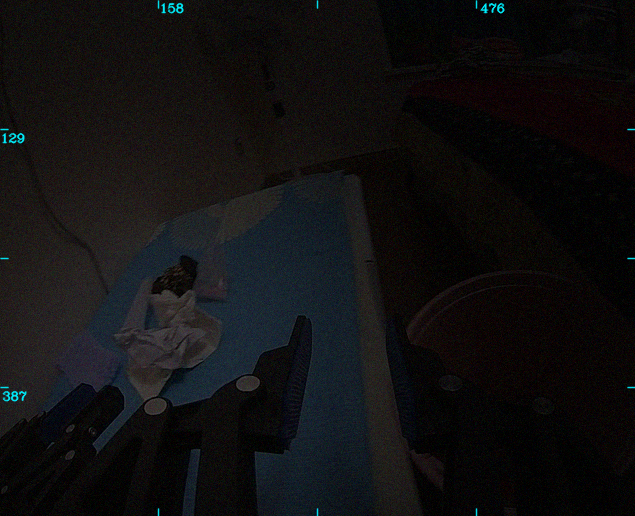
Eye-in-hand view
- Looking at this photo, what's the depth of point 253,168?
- Roughly 149.9 centimetres from the viewpoint.
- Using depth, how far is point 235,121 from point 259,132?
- About 22.1 centimetres, straight-line.
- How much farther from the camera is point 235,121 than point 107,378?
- The gap is 102.0 centimetres.
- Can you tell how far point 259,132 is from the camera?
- The camera is 152.9 centimetres from point 259,132.
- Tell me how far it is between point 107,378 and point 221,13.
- I get 127.6 centimetres.
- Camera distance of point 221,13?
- Estimated at 92.0 centimetres.
